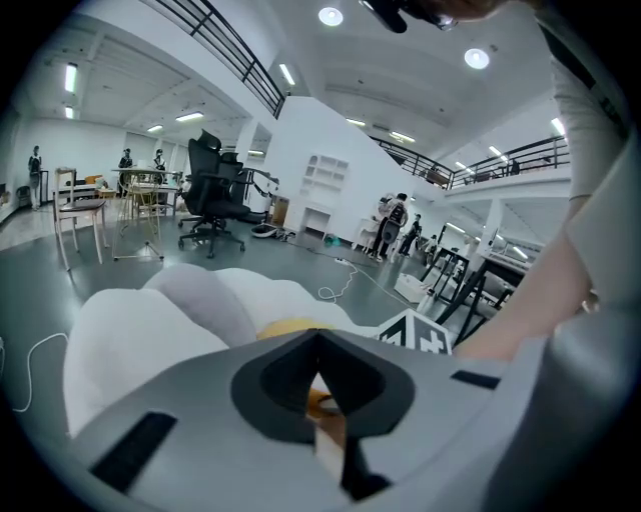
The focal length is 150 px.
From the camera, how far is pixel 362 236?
3.33m

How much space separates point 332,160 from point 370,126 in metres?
5.08

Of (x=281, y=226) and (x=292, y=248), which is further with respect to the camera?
(x=281, y=226)

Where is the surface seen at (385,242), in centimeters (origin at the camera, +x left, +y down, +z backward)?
(-122.3, -25.5, -269.8)

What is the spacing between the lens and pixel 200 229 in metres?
1.43

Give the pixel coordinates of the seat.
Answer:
(150, 320)

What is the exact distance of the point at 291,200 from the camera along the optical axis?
3097 millimetres

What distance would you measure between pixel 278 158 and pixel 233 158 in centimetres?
195.9

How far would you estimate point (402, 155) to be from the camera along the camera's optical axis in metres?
4.26

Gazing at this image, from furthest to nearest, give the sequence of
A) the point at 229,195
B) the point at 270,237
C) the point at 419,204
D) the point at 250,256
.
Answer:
the point at 419,204 > the point at 270,237 > the point at 229,195 > the point at 250,256

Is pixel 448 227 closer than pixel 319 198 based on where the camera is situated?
No

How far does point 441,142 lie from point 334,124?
18.109 ft

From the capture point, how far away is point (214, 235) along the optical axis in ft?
4.28

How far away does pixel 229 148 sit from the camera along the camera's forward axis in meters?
5.01

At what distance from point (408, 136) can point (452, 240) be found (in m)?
5.22

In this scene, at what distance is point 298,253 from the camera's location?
77.12 inches

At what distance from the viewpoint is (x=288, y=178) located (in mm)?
3399

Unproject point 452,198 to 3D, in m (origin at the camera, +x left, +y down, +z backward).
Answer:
(-4.233, -1.849, -3.752)
